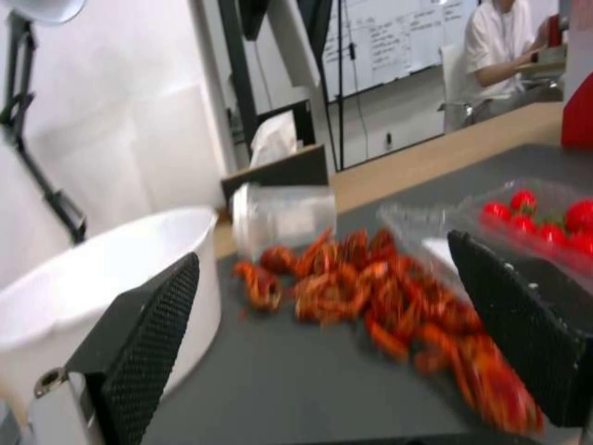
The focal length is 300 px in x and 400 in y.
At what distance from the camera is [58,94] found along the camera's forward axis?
0.615m

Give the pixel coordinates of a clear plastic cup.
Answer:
(285,217)

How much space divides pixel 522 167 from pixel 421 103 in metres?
2.594

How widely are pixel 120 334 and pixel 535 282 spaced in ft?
0.359

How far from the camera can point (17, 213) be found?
2.099 ft

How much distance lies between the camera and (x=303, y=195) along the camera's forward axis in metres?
0.441

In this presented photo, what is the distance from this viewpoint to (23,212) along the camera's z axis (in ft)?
2.104

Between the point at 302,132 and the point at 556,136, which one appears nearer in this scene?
the point at 556,136

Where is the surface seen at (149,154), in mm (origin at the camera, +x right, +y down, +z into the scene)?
(-315, -112, 644)

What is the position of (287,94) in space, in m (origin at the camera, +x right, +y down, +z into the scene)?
(-0.067, -0.855, 2.636)

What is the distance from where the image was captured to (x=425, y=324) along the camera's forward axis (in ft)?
0.753

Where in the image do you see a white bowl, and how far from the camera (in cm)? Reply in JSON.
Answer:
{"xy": [92, 272], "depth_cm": 37.9}

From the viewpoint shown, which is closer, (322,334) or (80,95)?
(322,334)

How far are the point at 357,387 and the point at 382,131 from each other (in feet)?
9.255

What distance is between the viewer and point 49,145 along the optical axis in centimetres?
63.0

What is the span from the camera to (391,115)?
2.804 m

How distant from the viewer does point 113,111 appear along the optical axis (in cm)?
63.8

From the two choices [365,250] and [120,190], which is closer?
[365,250]

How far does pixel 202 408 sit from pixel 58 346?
11.0 cm
